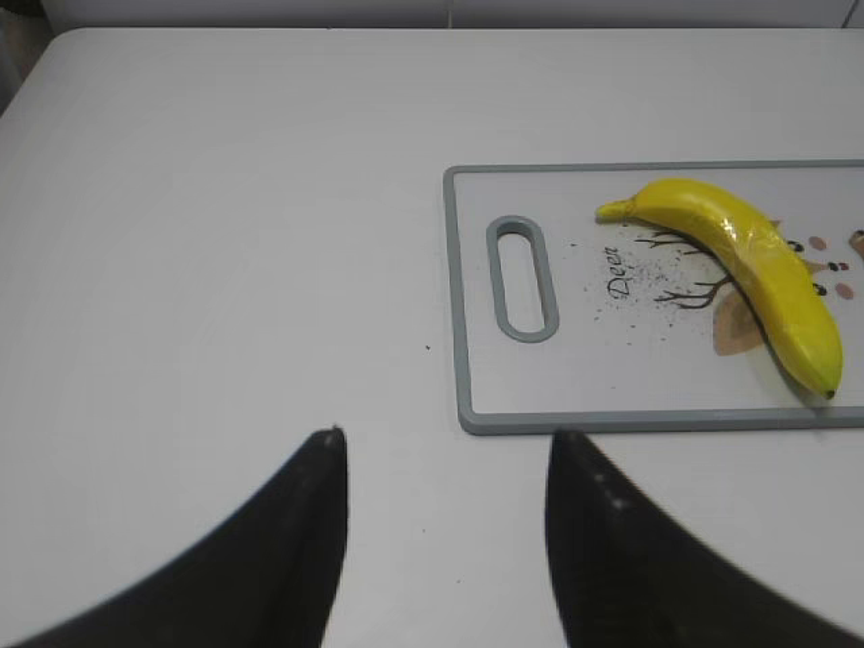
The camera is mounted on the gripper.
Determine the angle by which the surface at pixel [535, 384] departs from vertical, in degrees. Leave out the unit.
90
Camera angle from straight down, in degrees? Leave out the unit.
37
